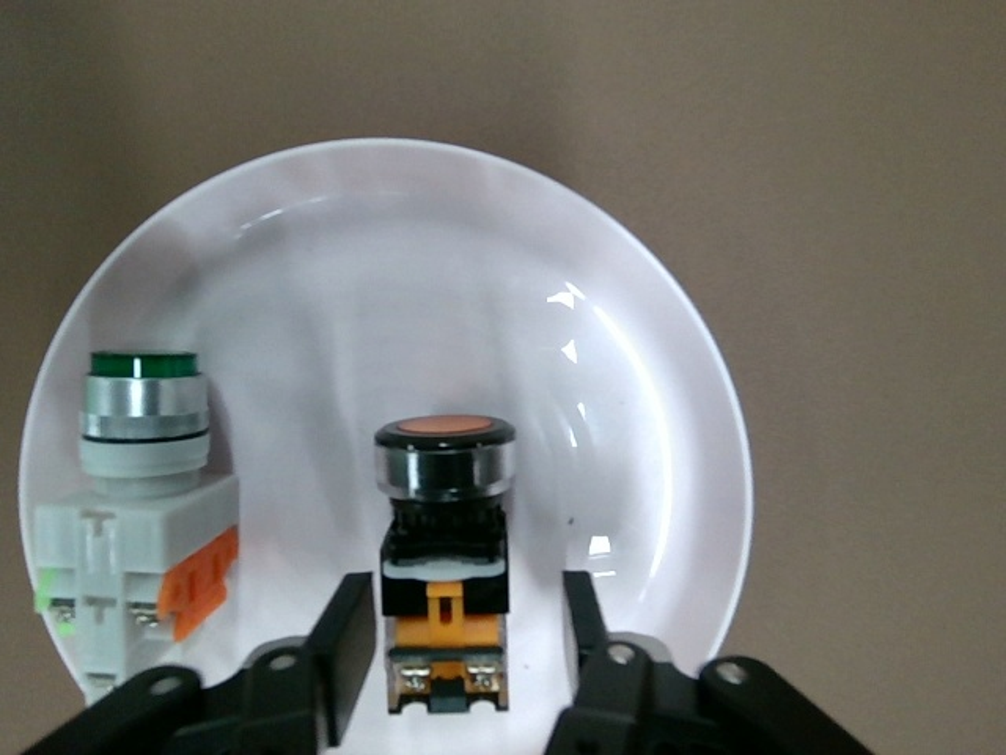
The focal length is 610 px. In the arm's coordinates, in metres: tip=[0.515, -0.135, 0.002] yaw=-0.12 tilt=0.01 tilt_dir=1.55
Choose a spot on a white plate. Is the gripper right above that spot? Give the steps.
White plate: pixel (354, 287)
Spot straight below the gripper: (466, 601)
Gap right in the picture: about -0.028 m
Gap up in the picture: about 0.084 m
Picture right, in the arm's axes = (cos(yaw), sin(yaw)) = (cos(-0.12), sin(-0.12)) = (0.993, -0.120)
Picture up, in the arm's axes = (-sin(yaw), cos(yaw)) = (0.120, 0.993)
Move = gap right * picture right + gap up * picture up = -0.028 * (0.993, -0.120) + 0.084 * (0.120, 0.993) = (-0.018, 0.087) m
New position = tip + move = (0.515, -0.135) + (-0.018, 0.087) = (0.497, -0.048) m
Distance to move = sqrt((-0.018)^2 + 0.087^2) = 0.089 m
Lined up (within 0.02 m)? 0.089 >= 0.02, so no
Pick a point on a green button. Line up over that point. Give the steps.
Green button: pixel (106, 362)
Spot straight below the gripper: (466, 601)
Gap right in the picture: about -0.082 m
Gap up in the picture: about 0.067 m
Picture right, in the arm's axes = (cos(yaw), sin(yaw)) = (cos(-0.12), sin(-0.12)) = (0.993, -0.120)
Picture up, in the arm's axes = (-sin(yaw), cos(yaw)) = (0.120, 0.993)
Move = gap right * picture right + gap up * picture up = -0.082 * (0.993, -0.120) + 0.067 * (0.120, 0.993) = (-0.073, 0.076) m
New position = tip + move = (0.515, -0.135) + (-0.073, 0.076) = (0.442, -0.059) m
Distance to move = sqrt((-0.073)^2 + 0.076^2) = 0.105 m
Lined up before the move (within 0.02 m)? 0.105 >= 0.02, so no
